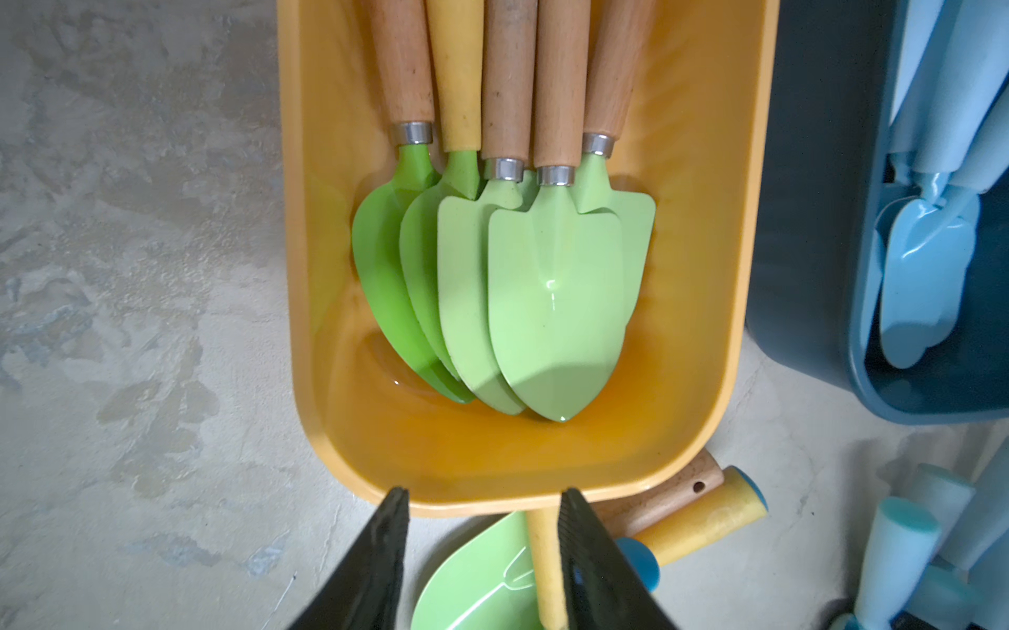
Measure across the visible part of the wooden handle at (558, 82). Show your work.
Real size ≈ 2.1 cm
Opposite edges: (535, 82), (585, 84)
Size in the image = √((585 − 535)² + (84 − 82)²) = 50 px
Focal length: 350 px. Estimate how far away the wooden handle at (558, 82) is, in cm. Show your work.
Depth = focal length × real size ÷ size in the image = 350 × 2.1 ÷ 50 = 14.7 cm
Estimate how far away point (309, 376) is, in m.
0.109
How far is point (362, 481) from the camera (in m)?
0.116
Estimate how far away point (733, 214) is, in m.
0.134
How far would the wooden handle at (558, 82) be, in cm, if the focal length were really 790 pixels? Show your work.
Depth = focal length × real size ÷ size in the image = 790 × 2.1 ÷ 50 = 33.2 cm
